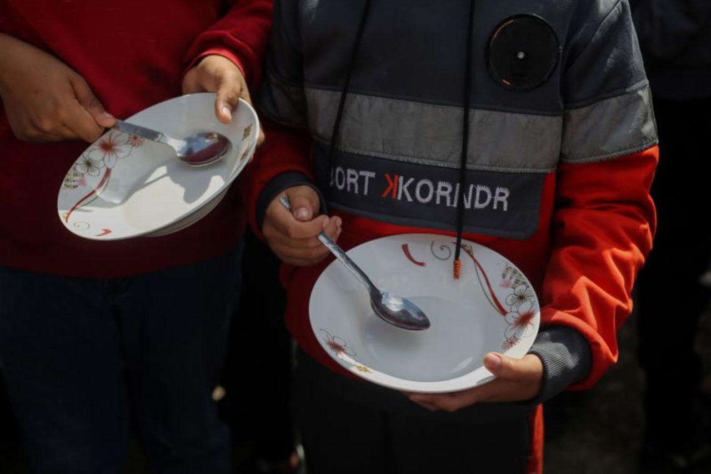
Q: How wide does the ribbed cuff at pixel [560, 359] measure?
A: 0.07 m
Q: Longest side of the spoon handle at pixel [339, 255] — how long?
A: 0.13 m
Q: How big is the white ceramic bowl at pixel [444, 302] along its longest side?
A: 0.22 m
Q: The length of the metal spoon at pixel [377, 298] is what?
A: 0.18 m
